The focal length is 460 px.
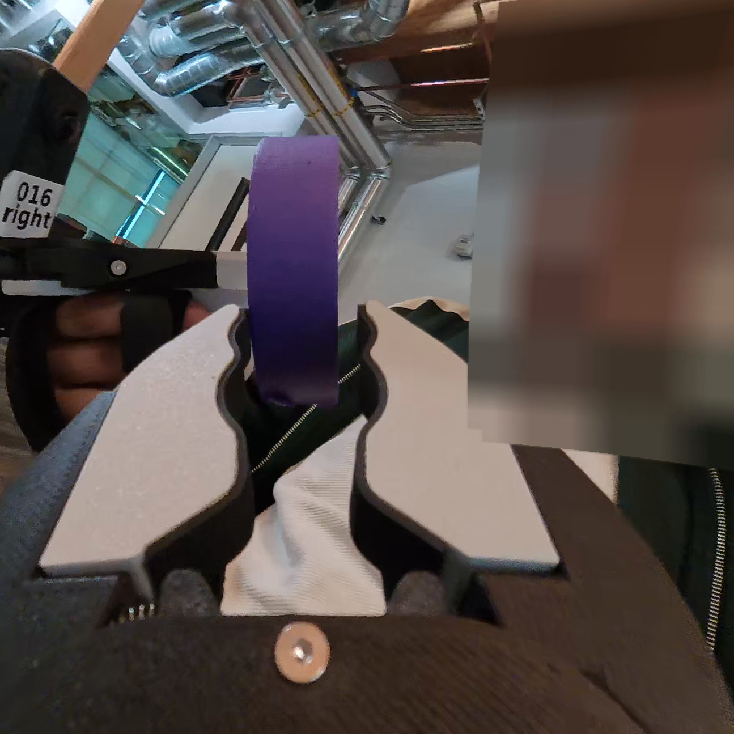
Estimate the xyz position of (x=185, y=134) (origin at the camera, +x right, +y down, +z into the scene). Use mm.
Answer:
(-1752, -2228, 4004)

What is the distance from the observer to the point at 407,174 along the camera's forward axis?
336.0 centimetres

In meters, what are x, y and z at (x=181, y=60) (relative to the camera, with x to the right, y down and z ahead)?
(-1.559, -2.547, 3.442)

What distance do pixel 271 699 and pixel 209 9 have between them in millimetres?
3275

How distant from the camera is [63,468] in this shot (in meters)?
0.071

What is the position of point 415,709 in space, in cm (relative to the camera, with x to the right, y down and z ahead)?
(0.4, 3.4, 4.9)

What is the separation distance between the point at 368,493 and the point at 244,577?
0.842ft

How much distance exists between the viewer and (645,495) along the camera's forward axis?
0.340 metres

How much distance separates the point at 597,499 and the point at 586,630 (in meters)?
0.022

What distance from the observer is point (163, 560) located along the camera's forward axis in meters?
0.062

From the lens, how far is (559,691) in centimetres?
5.2

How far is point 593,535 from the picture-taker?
7.2 centimetres

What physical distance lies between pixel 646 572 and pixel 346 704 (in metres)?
0.044

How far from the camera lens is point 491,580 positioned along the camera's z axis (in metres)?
0.065

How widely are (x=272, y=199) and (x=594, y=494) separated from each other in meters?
0.101

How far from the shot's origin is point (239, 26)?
96.92 inches

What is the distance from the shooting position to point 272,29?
2.328 meters
